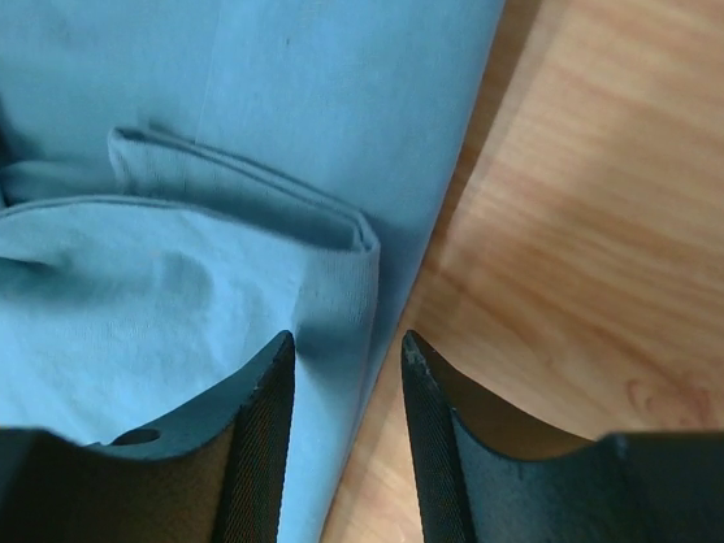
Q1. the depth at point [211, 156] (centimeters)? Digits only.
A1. 15.4

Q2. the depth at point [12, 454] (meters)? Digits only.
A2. 0.033

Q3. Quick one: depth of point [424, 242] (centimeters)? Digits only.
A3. 13.7

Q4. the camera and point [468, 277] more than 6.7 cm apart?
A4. yep

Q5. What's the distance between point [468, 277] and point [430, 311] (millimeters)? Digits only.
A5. 16

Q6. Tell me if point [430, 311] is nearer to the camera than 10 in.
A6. yep

